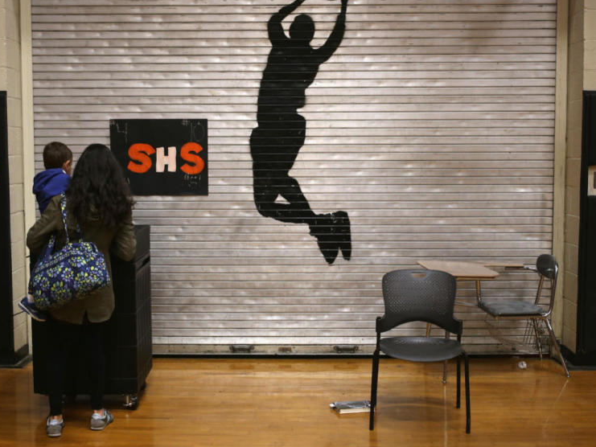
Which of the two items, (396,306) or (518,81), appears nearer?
(396,306)

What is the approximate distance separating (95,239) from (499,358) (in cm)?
355

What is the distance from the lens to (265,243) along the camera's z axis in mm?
5670

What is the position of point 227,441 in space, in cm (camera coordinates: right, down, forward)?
(-43, 132, 401)

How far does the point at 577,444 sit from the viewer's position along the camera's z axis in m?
4.02

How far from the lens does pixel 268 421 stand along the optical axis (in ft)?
14.2

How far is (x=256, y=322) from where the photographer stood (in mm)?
5715

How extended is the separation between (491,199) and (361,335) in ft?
5.24

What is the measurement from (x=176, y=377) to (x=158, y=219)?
133 centimetres

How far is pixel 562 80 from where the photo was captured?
18.2ft

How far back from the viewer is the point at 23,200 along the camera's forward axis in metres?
5.58

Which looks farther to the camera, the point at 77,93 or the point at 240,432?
the point at 77,93

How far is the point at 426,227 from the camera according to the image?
5.68 meters

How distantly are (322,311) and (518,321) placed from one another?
169cm

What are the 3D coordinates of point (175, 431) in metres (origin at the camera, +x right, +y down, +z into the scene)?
(-0.77, 1.30, 4.15)

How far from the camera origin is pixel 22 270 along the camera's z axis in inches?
218

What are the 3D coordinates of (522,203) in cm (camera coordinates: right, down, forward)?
(190, -17, 568)

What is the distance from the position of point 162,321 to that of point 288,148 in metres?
1.83

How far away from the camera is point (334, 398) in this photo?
15.5 ft

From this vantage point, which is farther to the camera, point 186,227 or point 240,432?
point 186,227

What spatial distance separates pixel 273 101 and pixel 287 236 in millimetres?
1149
